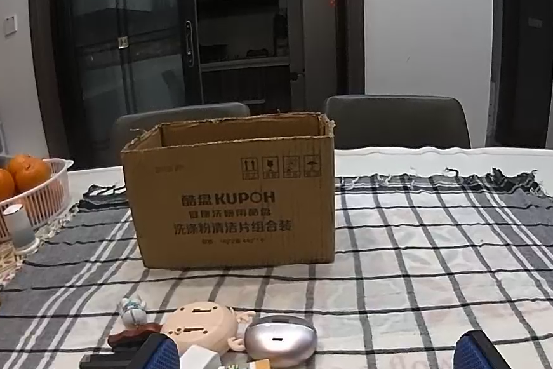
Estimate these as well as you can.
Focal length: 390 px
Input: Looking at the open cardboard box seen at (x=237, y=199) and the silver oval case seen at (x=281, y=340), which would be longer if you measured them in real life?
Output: the open cardboard box
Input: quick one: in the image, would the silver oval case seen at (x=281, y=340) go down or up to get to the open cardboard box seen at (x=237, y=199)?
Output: up
